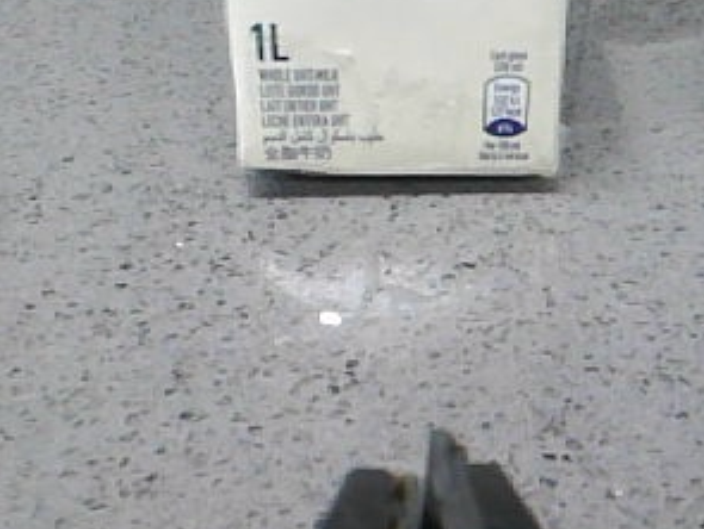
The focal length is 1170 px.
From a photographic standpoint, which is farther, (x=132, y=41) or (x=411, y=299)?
(x=132, y=41)

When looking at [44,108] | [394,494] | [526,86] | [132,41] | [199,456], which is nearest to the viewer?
[394,494]

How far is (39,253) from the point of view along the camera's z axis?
0.259 metres

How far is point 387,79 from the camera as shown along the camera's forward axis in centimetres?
25.9

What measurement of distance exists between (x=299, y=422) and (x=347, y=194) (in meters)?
0.083

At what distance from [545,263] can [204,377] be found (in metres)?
0.078

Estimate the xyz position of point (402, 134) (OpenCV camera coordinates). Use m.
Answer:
(0.011, -0.030, 0.266)

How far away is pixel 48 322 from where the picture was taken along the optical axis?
0.774 ft

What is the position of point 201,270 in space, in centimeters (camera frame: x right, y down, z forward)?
(-3.2, 0.1, 25.1)

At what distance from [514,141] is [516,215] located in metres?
0.017

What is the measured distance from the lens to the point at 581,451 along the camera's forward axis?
198 millimetres

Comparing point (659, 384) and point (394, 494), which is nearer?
point (394, 494)

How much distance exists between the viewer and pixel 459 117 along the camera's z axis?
0.263 meters

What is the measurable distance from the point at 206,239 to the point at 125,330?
3.6 cm

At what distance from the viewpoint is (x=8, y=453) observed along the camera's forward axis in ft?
0.668

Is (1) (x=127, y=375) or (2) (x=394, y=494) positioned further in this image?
(1) (x=127, y=375)

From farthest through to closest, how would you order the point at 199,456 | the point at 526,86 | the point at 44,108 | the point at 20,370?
the point at 44,108
the point at 526,86
the point at 20,370
the point at 199,456

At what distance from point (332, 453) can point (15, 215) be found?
112 millimetres

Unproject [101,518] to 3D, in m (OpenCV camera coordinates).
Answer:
(-0.040, 0.041, 0.190)

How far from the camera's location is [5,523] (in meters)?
0.190

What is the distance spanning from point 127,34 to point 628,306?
19.9 cm

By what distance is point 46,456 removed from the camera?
20.3cm

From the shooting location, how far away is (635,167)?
0.284 m
